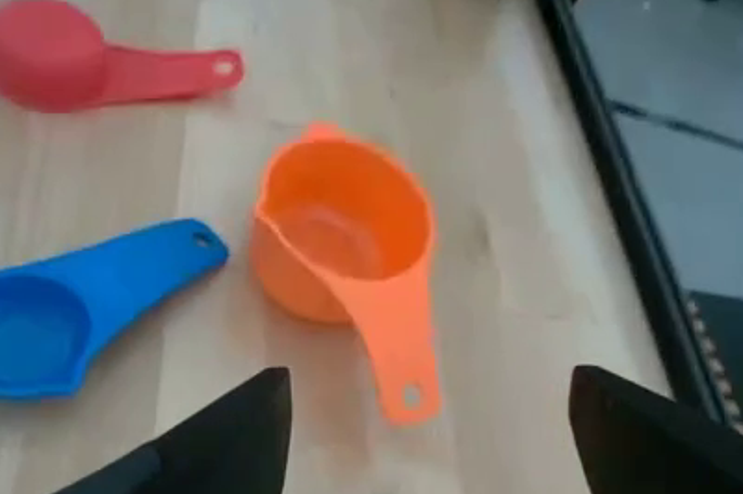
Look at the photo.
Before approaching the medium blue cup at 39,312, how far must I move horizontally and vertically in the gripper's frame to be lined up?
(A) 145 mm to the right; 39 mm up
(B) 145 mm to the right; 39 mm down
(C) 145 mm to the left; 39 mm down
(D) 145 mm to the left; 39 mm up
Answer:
C
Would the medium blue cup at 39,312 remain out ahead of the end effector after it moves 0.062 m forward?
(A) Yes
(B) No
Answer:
A
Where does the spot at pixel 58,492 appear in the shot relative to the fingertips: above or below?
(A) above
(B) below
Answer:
B
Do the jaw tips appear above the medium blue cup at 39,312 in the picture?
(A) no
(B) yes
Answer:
A
